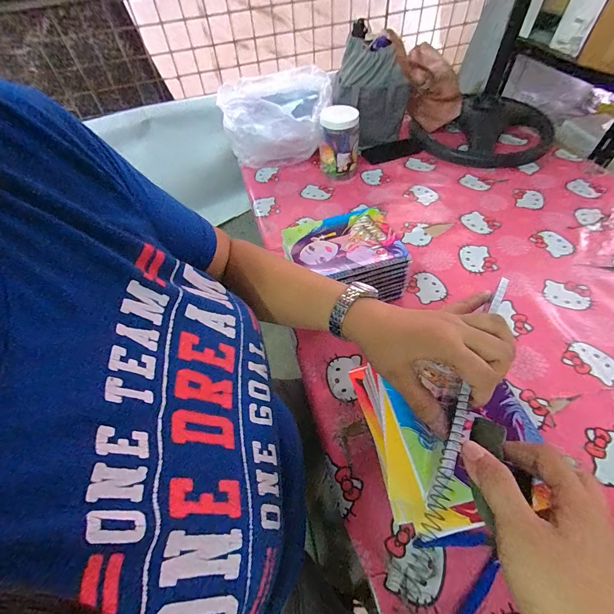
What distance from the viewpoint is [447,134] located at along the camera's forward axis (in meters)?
0.983

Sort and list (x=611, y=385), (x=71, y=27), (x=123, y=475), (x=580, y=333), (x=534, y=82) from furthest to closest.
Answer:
(x=534, y=82) > (x=71, y=27) > (x=580, y=333) > (x=611, y=385) > (x=123, y=475)

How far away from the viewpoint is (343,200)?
853mm

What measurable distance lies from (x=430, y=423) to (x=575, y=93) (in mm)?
1617

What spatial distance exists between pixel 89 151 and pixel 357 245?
43.3 centimetres

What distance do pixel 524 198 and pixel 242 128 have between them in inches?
28.60

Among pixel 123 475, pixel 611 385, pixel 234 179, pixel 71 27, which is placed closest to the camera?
pixel 123 475

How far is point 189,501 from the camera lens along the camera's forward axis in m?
0.193

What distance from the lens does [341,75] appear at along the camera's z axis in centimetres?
91.1

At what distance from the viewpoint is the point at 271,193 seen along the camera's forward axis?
0.893 meters

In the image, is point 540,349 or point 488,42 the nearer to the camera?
point 540,349

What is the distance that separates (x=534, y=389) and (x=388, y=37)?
2.937 ft

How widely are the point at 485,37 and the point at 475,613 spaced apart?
1.559m

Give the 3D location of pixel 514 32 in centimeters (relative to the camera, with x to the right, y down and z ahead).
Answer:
(67.1, -88.7, 104.0)

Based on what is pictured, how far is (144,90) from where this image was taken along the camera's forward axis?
884 mm

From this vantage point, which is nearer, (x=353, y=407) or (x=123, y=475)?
(x=123, y=475)

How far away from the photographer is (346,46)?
2.972 feet

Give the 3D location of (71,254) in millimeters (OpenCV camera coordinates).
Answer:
(-141, -31, 192)

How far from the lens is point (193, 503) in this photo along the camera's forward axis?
0.193 meters

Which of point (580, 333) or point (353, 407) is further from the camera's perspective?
point (580, 333)

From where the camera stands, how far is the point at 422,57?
0.951 metres

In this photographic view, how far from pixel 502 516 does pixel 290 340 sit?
17.85 inches

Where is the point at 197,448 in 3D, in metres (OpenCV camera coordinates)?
(-0.074, 0.095, 0.216)
